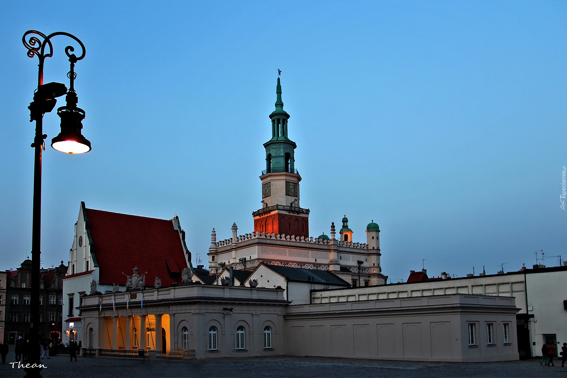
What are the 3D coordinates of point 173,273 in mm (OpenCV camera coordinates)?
(-11614, 8860, 61969)

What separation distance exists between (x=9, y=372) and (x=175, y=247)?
38.6 metres

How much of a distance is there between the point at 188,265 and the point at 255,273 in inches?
433

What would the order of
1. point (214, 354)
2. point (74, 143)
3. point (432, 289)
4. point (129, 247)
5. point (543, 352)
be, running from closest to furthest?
point (74, 143), point (543, 352), point (214, 354), point (432, 289), point (129, 247)

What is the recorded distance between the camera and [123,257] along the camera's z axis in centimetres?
5972

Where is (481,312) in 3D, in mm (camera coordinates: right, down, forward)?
(12318, 7689, 36656)

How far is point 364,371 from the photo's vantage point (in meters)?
28.1

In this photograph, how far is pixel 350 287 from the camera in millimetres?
53062

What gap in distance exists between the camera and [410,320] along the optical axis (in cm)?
3759

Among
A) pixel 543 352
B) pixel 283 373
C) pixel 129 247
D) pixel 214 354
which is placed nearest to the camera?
pixel 283 373

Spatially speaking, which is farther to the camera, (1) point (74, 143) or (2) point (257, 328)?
(2) point (257, 328)

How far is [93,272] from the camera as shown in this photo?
56406 millimetres

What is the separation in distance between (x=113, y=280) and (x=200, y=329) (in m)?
20.7

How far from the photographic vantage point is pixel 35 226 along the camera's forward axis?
1119 cm

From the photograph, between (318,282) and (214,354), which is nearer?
(214,354)

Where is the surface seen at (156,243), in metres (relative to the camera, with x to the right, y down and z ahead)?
(-13.77, 5.95, 63.84)

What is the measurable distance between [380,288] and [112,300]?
22.7m

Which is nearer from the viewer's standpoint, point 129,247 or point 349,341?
point 349,341

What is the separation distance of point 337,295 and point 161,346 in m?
16.9

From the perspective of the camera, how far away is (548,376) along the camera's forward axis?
25.2 meters

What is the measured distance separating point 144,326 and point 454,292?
79.2ft

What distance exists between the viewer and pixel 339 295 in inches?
2063

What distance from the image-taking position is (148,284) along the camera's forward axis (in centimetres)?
5878
